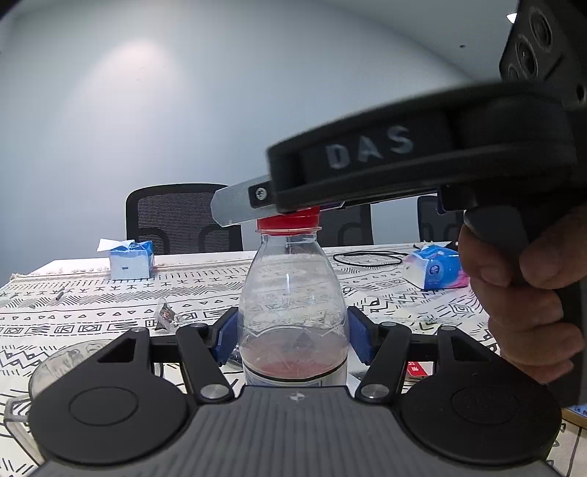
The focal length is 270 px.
Input: Between the red cap at pixel (288, 222) and the blue tissue box at pixel (130, 259), how far is it? I need it in centimeters.
Output: 57.9 centimeters
Input: Let me know the depth of the blue tissue box at pixel (130, 259). I need it in centimeters.
Output: 55.5 centimeters
Input: Give the range difference of the small wrapper at pixel (167, 316) relative to the red cap at pixel (288, 222). I need it in centimeters.
Output: 22.2 centimeters
Input: distance camera the tissue pack at pixel (437, 270)
I need it in centimeters.
Output: 52.7 centimeters
Input: Which one is closer up, pixel (131, 326) or pixel (108, 275)?
Output: pixel (131, 326)
Input: What's the range from the camera to pixel (294, 36)? I need it in centimeters.
Output: 168.0 centimeters
